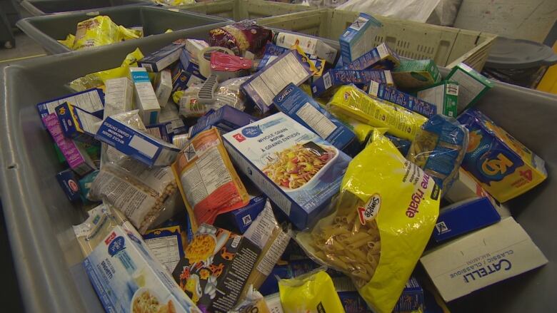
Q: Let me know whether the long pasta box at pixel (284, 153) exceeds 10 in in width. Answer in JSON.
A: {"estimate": false}
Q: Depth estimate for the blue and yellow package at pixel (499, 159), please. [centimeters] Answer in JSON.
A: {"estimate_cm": 62.6}
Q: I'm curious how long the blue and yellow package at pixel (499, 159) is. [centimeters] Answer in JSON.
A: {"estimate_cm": 19.9}
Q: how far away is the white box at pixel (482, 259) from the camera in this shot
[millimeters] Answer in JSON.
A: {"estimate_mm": 527}
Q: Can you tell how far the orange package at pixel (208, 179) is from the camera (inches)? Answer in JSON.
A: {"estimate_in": 23.1}
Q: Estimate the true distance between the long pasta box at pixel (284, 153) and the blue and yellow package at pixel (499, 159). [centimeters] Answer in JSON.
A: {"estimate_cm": 41.7}
